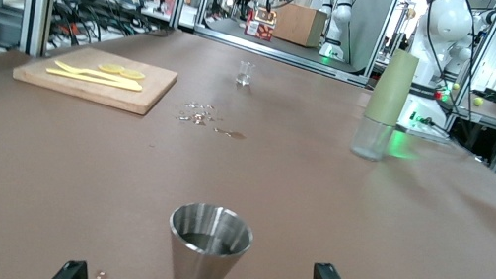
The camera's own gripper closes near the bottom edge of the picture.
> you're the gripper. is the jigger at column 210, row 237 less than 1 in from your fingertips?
No.
